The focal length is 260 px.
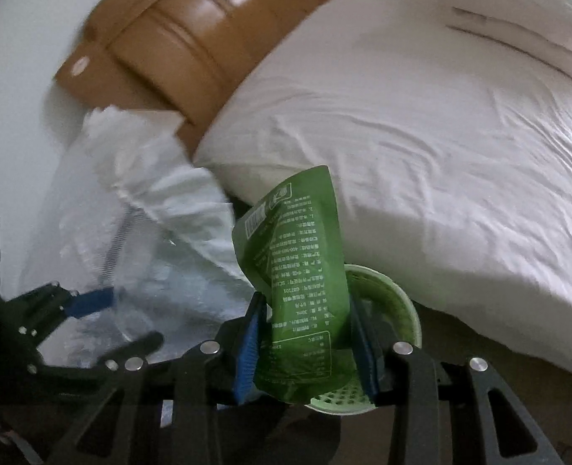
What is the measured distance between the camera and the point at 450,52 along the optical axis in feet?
1.758

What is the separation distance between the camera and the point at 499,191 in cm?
38.5

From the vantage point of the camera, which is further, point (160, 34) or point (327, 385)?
point (160, 34)

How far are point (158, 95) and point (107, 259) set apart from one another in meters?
0.552

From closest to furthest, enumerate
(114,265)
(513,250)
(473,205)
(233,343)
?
(233,343)
(114,265)
(513,250)
(473,205)

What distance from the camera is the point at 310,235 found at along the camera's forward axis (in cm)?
11.8

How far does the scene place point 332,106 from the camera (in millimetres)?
597

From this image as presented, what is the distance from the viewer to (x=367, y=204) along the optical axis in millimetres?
478

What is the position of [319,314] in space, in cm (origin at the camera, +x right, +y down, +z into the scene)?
(1.4, 3.4, 10.3)

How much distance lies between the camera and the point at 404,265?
1.482 feet

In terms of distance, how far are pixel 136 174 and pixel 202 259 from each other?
6.42 inches

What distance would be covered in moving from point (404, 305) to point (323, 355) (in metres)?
0.345

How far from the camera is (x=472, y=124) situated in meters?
0.450

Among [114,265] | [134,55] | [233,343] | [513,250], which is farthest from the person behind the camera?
[134,55]

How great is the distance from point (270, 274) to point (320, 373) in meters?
0.050

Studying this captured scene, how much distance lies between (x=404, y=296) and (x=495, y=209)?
261 mm

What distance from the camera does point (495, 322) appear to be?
395 mm

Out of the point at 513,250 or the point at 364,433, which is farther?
the point at 364,433

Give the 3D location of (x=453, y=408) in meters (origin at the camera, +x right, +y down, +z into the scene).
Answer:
(0.054, 0.058, 0.056)

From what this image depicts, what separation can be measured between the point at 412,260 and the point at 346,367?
0.396 meters

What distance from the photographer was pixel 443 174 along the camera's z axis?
1.453 feet

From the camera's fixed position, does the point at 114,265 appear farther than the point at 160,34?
No

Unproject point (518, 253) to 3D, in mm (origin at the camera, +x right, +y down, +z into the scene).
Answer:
(421, 38, 328)
